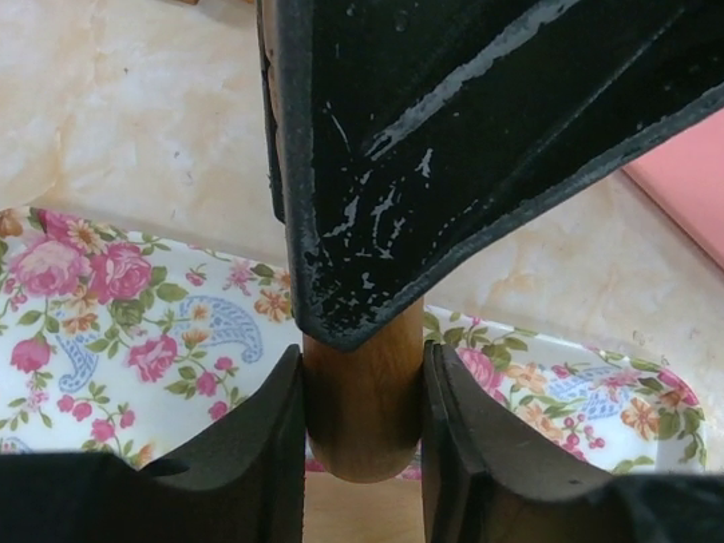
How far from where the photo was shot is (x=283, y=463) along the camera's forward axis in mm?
75

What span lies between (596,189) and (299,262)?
0.203 meters

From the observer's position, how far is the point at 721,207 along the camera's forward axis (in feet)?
0.802

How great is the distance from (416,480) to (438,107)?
172mm

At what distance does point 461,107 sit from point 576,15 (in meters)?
0.018

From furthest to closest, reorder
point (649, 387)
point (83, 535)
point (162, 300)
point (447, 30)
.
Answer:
point (162, 300) > point (649, 387) > point (447, 30) > point (83, 535)

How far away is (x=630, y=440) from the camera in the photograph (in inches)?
8.52

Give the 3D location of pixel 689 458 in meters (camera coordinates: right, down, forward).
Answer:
(0.119, 0.068, 0.204)

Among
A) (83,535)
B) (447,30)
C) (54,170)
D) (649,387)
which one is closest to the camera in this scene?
(83,535)

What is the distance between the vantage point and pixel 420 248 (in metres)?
0.089

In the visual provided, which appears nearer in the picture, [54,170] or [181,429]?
[181,429]

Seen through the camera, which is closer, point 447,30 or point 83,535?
point 83,535

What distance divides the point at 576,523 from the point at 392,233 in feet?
0.172

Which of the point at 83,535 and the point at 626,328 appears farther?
the point at 626,328

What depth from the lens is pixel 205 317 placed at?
0.779 feet

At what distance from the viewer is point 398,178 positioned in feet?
0.268

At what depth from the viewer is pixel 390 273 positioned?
3.59 inches

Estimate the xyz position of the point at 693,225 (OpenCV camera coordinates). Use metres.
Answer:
(0.138, -0.019, 0.236)

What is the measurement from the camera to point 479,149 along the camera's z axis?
82 mm

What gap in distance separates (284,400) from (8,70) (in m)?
0.268

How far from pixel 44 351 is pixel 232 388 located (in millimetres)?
79

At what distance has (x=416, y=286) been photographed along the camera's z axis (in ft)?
0.307

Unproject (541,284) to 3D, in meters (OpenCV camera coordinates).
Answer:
(0.075, 0.005, 0.240)
